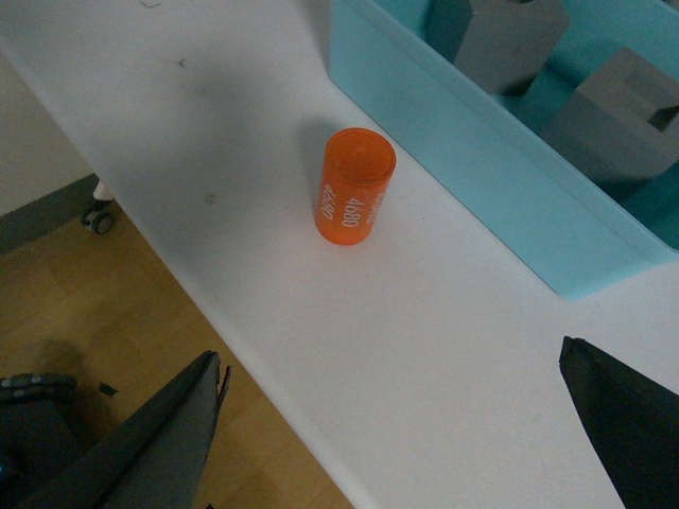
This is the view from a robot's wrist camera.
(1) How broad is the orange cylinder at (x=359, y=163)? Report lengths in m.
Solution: approximately 0.042 metres
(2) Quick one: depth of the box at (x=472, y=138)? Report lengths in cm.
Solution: approximately 30.7 centimetres
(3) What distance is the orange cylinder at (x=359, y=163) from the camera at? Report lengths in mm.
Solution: approximately 264 millimetres
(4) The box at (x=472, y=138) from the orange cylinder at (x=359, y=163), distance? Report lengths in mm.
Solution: approximately 99 millimetres
